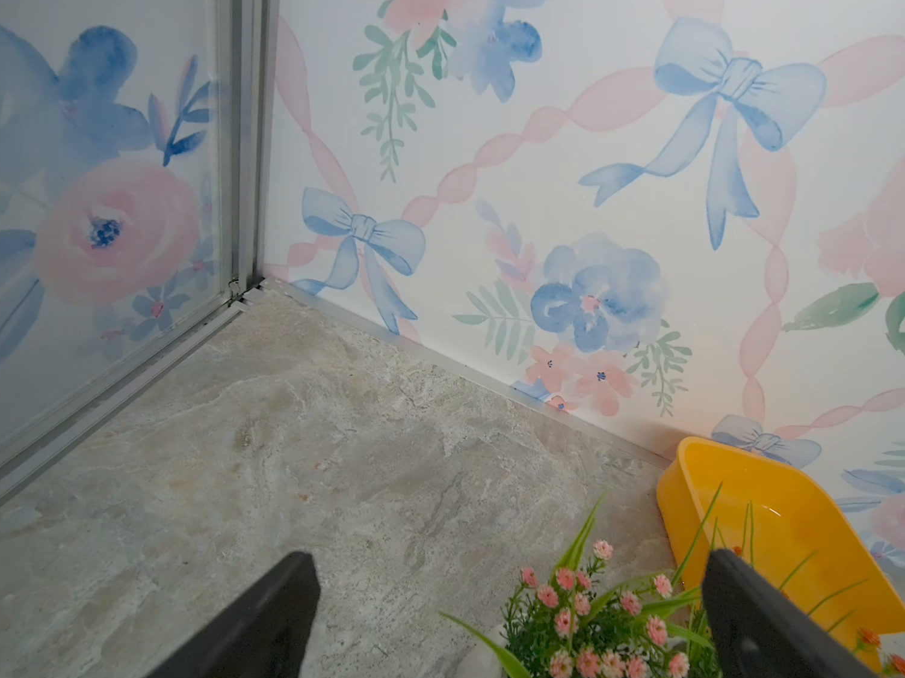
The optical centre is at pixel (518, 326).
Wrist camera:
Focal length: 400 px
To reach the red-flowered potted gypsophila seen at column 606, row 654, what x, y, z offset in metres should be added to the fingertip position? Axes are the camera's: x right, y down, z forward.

(0.042, 0.081, 0.084)

